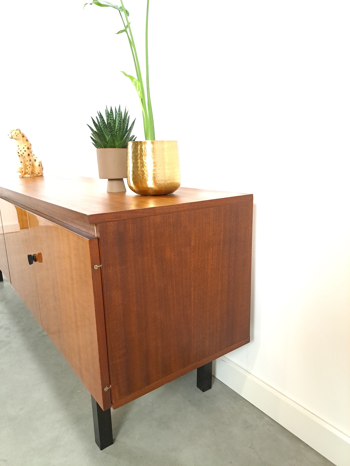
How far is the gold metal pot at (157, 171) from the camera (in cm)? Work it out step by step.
Opposite edges: (154, 140), (154, 194)
True size ≈ 15.6 cm
Size in pixels = 194 - 140 = 54 px
Focal length ≈ 320 px
Distance = focal length × true size / size in pixels = 320 × 15.6 / 54 = 92.4 cm
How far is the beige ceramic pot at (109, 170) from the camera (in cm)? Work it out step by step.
Opposite edges: (111, 148), (111, 192)
True size ≈ 13.8 cm
Size in pixels = 192 - 148 = 44 px
Distance = focal length × true size / size in pixels = 320 × 13.8 / 44 = 100.4 cm
